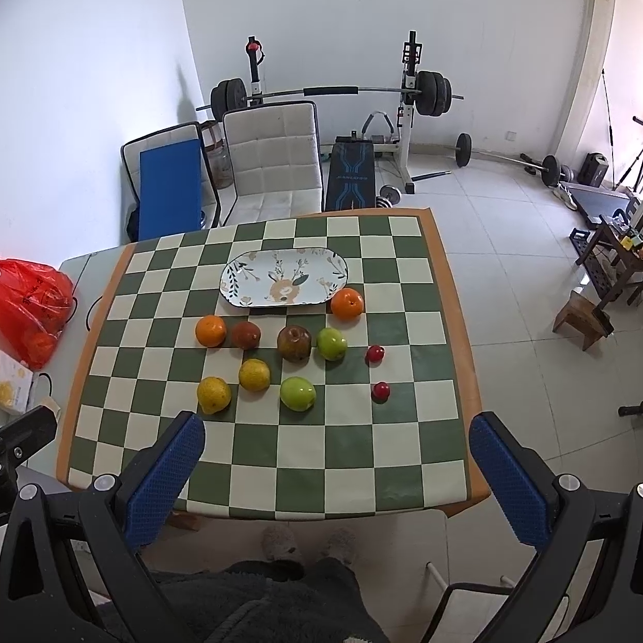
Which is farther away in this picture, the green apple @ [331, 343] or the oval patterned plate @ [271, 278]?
The farther one is the oval patterned plate.
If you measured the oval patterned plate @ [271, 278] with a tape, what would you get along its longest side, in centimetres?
Roughly 27.5 centimetres.
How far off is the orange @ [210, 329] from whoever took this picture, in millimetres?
Estimated at 574 millimetres.
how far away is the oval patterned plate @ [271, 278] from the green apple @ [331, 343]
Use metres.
About 0.227 metres.
